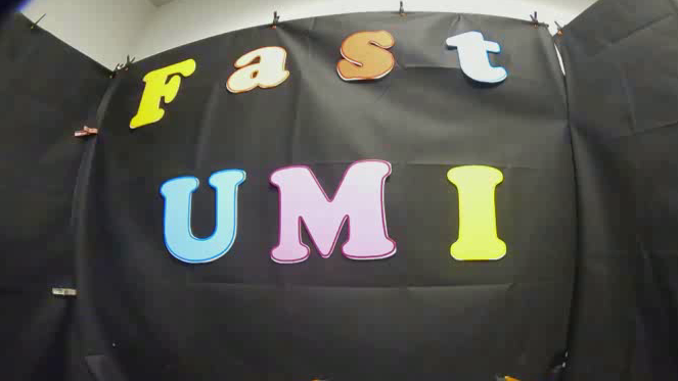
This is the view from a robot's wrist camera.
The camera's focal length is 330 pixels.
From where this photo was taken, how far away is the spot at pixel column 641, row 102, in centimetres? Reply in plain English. From the viewpoint of this photo, the spot at pixel column 641, row 102 is 61.5cm away.
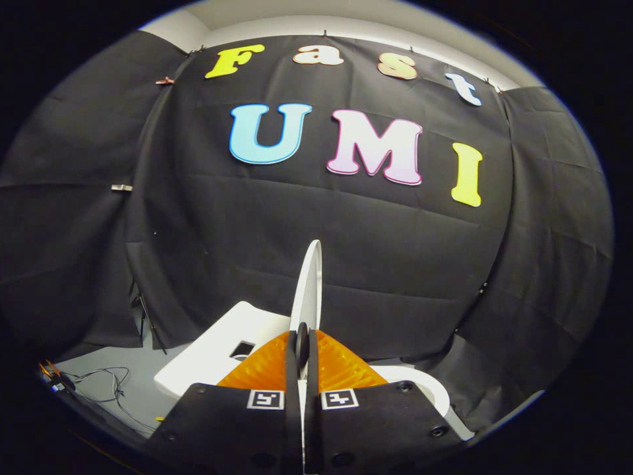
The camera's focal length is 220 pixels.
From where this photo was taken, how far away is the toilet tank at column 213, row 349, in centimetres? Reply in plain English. From the viewpoint of this photo, the toilet tank at column 213, row 349 is 30.6cm away.
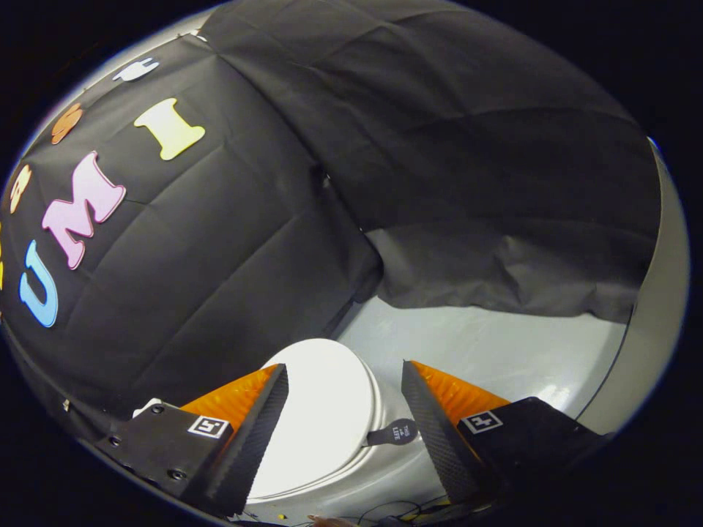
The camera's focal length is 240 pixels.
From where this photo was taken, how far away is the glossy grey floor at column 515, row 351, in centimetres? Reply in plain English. From the viewpoint of this photo, the glossy grey floor at column 515, row 351 is 51.9cm away.
